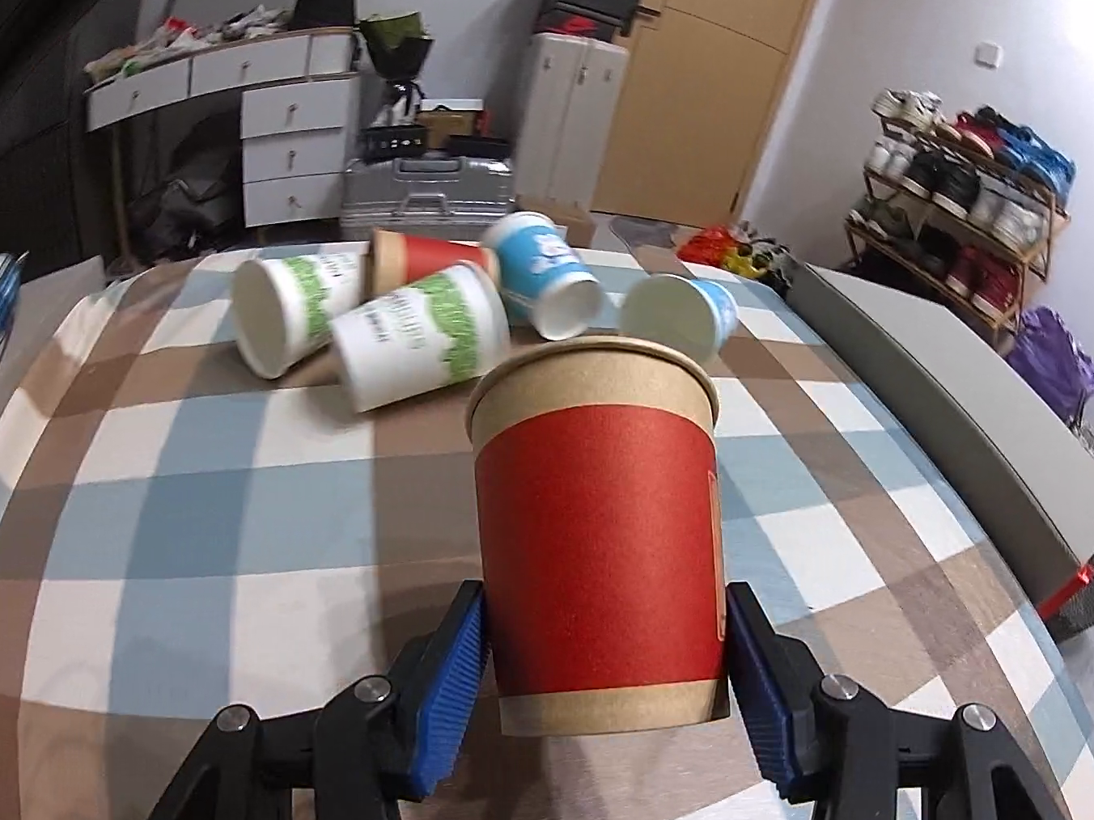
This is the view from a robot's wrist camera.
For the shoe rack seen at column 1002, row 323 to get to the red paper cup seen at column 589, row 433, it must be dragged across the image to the left.
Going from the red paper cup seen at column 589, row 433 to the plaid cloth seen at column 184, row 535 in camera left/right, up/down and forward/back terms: 7.1 in left, 1.4 in down and 2.3 in forward.
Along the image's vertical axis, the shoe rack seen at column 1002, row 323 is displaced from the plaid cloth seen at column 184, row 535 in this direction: up.
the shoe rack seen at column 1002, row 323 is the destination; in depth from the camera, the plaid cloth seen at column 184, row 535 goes farther
